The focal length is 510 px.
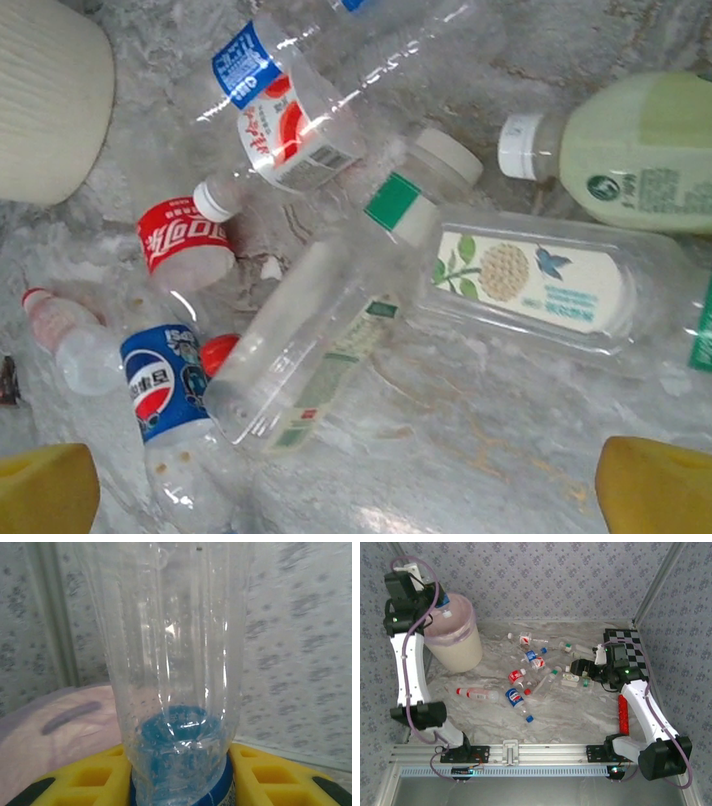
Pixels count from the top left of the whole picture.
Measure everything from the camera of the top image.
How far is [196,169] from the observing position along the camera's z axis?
0.418 meters

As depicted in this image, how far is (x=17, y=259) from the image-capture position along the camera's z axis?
24.59 inches

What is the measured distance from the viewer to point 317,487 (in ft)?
1.082

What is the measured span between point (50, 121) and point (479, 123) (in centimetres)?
40.9

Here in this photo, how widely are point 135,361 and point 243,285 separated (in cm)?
9.5

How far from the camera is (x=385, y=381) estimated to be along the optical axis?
12.25 inches

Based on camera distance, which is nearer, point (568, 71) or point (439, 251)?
point (439, 251)

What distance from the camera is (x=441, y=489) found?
0.928ft

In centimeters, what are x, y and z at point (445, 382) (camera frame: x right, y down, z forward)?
(5.1, 6.6, 28.9)

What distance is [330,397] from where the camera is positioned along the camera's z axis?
0.969ft

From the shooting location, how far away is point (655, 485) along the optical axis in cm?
7.9

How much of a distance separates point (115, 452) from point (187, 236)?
246 millimetres

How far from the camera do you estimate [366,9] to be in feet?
0.903

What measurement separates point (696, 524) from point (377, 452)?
0.831 ft

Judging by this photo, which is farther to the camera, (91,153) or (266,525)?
(91,153)

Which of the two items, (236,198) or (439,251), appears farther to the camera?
(236,198)

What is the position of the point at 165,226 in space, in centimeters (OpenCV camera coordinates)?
(-13.5, -2.9, 35.8)
